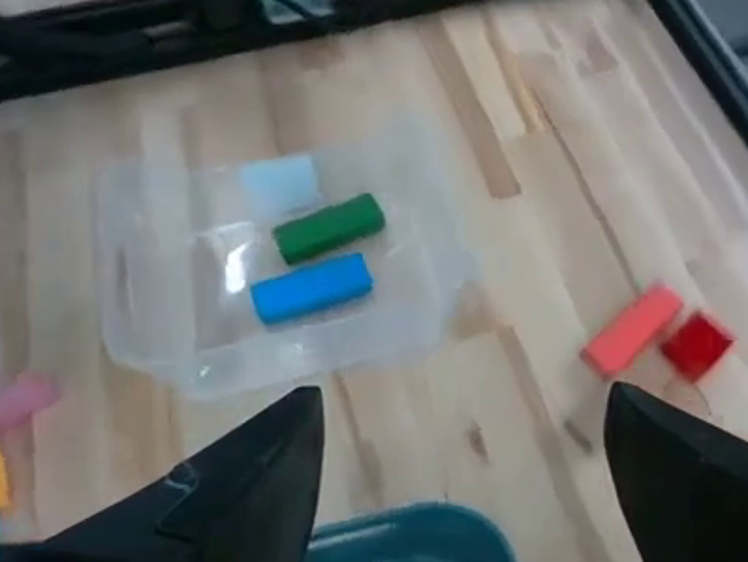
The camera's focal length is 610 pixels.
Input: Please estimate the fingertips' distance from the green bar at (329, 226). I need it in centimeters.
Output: approximately 32.3 cm
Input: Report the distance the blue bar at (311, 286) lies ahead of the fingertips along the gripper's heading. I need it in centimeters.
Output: approximately 28.1 cm
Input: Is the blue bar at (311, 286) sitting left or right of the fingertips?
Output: left
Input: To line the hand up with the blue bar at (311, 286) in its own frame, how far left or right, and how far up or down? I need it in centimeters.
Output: 8.1 cm left; 6.7 cm down
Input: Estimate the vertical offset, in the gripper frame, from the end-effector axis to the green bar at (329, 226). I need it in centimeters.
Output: 3.5 cm down
